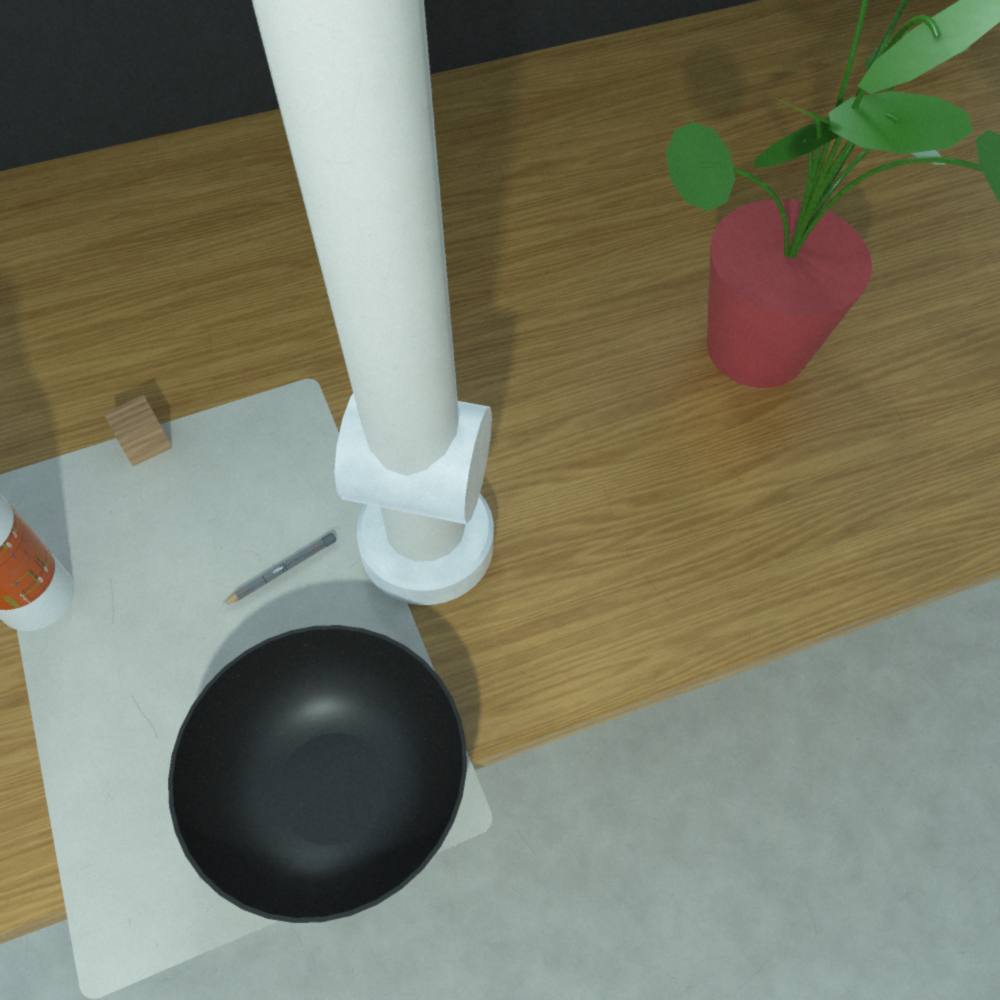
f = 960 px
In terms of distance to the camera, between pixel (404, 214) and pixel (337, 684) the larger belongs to pixel (337, 684).
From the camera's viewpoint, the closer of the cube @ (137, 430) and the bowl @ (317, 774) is the bowl.
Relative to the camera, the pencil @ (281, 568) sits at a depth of 78 cm.
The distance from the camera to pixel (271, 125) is 107 cm.
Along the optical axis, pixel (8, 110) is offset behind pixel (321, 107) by 60 cm.
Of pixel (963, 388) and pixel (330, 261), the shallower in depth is pixel (330, 261).
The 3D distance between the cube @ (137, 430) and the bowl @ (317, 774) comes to 33 cm.
